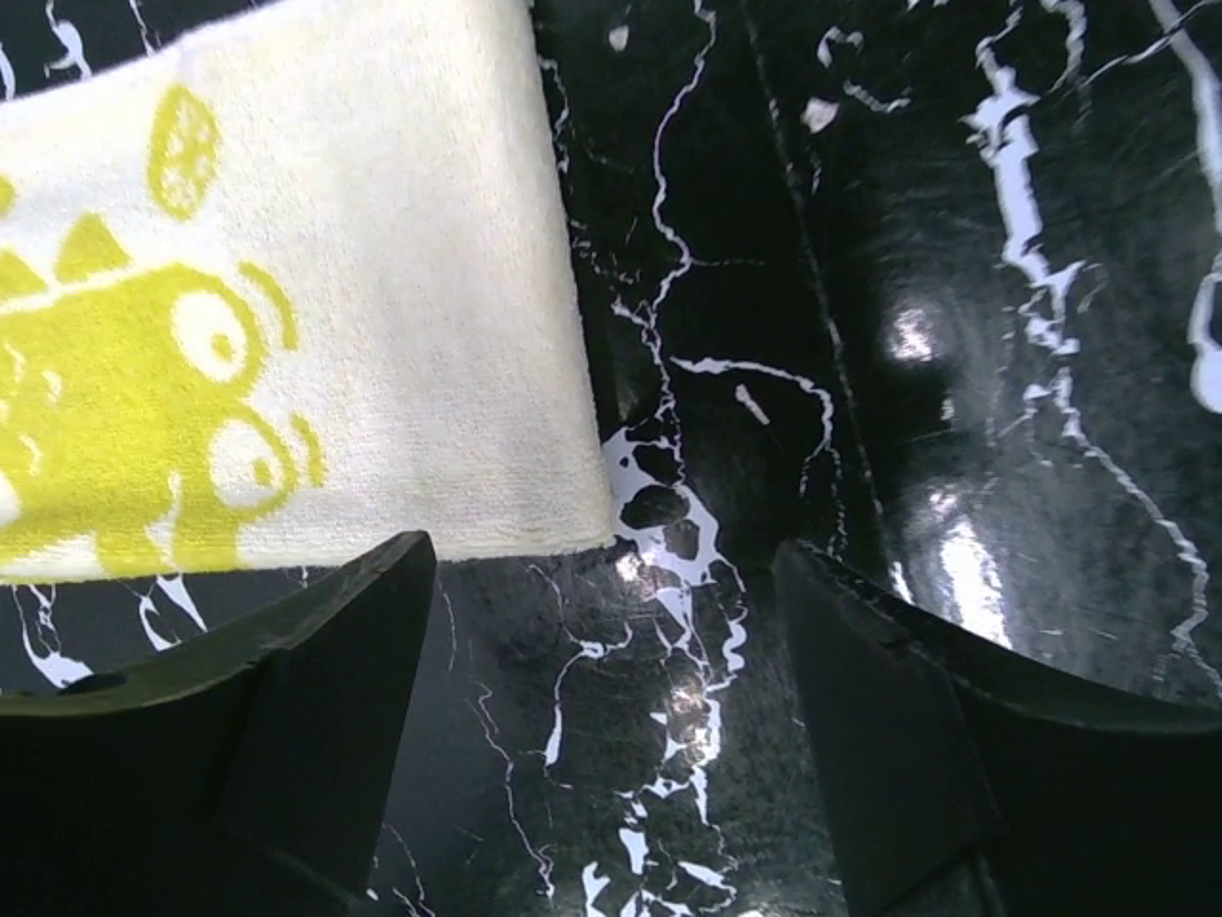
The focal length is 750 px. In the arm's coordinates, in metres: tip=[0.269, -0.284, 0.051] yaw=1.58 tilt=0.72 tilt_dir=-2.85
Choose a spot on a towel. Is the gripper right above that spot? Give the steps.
Towel: pixel (291, 325)
Going straight down, the gripper lands at: (644, 514)
Offset right in the picture ~ -0.092 m
Offset up in the picture ~ 0.045 m
Picture right, in the arm's axes = (cos(yaw), sin(yaw)) = (cos(1.58), sin(1.58)) = (-0.009, 1.000)
Picture up, in the arm's axes = (-sin(yaw), cos(yaw)) = (-1.000, -0.009)
Move = offset right * picture right + offset up * picture up = -0.092 * (-0.009, 1.000) + 0.045 * (-1.000, -0.009) = (-0.044, -0.092) m
Target = tip + move = (0.269, -0.284) + (-0.044, -0.092) = (0.225, -0.376) m
Distance to move = sqrt((-0.044)**2 + (-0.092)**2) = 0.102 m
Lined up (within 0.02 m)? 0.102 >= 0.02, so no
